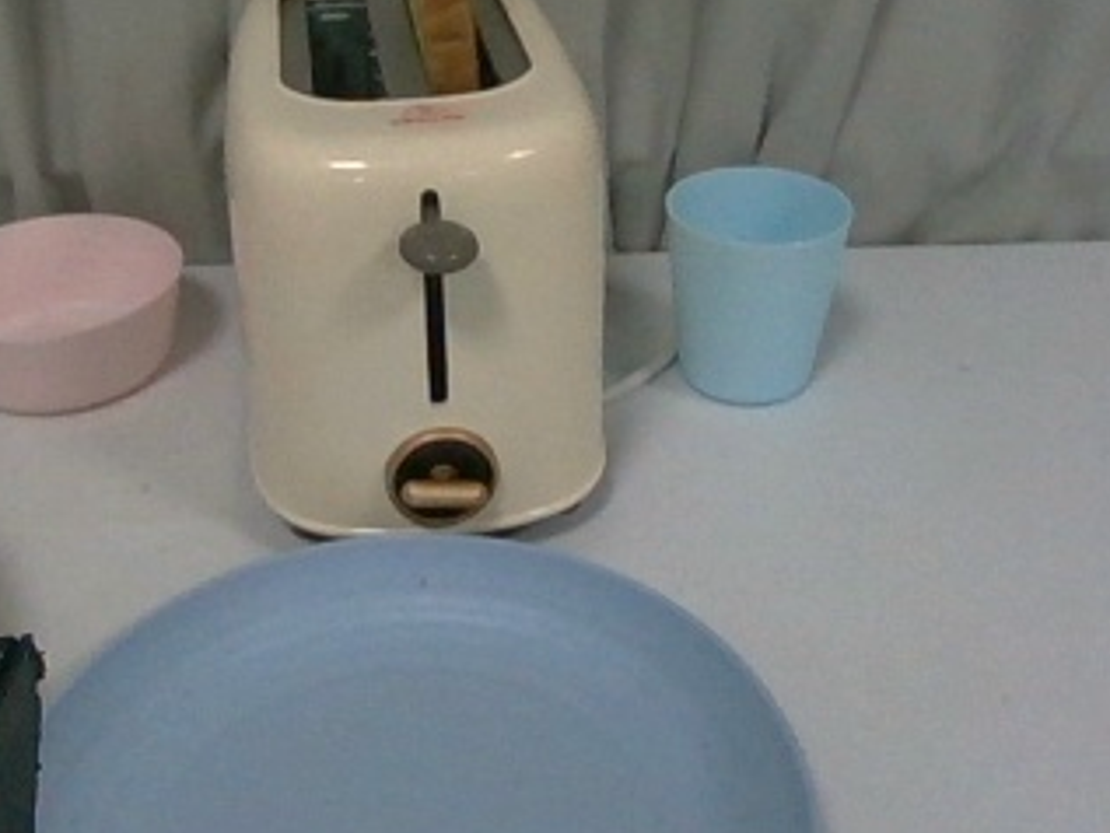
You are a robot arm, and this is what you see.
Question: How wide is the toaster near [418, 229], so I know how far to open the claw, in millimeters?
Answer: Roughly 127 mm

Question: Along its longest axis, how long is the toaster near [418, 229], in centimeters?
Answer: Roughly 19.0 cm

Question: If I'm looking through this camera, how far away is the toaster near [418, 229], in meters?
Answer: Roughly 0.440 m

